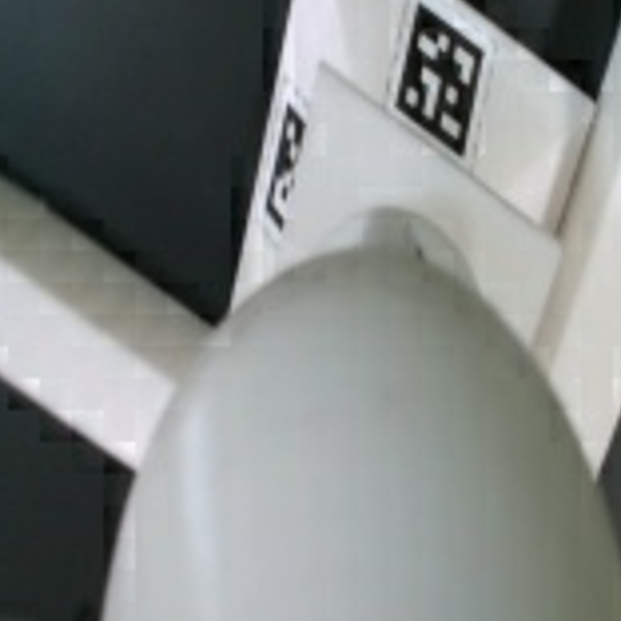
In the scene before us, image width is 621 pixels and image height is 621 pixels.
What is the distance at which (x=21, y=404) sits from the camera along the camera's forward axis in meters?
0.231

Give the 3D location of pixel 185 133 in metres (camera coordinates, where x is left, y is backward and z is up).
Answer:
(0.039, -0.204, 0.031)

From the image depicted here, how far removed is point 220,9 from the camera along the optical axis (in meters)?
0.195

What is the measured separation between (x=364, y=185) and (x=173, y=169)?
0.092 meters

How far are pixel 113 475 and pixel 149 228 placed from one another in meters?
0.055

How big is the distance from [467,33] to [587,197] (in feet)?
0.138

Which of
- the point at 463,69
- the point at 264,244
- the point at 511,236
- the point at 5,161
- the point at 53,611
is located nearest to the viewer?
the point at 511,236

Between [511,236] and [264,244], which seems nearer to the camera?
[511,236]

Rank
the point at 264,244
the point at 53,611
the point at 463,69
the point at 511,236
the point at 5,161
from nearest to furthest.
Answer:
the point at 511,236 → the point at 463,69 → the point at 264,244 → the point at 5,161 → the point at 53,611

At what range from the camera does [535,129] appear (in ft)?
0.566

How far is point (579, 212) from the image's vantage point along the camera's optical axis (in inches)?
6.86

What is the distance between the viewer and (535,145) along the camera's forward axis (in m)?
0.173

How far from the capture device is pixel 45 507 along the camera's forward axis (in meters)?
0.238

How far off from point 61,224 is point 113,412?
45 millimetres

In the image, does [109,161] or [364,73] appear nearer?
[364,73]

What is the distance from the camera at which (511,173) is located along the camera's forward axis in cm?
17.2

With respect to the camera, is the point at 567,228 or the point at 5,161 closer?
the point at 567,228

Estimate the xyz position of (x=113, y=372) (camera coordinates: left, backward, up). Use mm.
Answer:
(57, -188, -10)

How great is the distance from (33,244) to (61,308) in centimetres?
2.0

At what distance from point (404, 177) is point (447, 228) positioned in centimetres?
1.1

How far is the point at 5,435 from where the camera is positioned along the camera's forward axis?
0.235m

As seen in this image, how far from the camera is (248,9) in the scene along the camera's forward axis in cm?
19.4

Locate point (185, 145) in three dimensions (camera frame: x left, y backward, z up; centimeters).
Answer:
(3.9, -20.5, 2.9)
